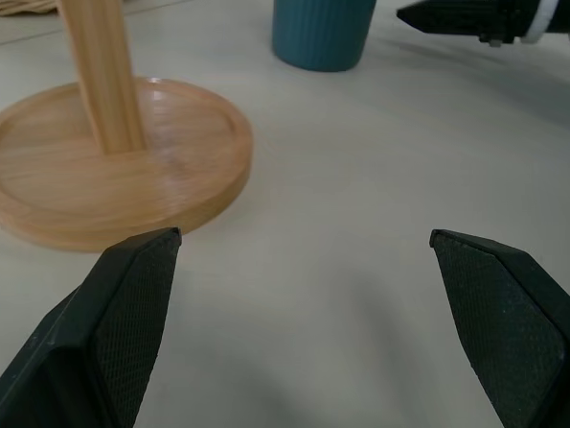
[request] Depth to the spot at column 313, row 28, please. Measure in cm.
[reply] Estimated at 26.2 cm.
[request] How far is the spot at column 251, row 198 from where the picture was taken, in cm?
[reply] Depth: 18.8 cm.
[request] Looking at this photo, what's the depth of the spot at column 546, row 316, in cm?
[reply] It's about 6.3 cm away.
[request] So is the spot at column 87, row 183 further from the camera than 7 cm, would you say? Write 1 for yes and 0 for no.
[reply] 1
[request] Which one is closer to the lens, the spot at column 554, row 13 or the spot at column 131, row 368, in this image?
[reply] the spot at column 131, row 368
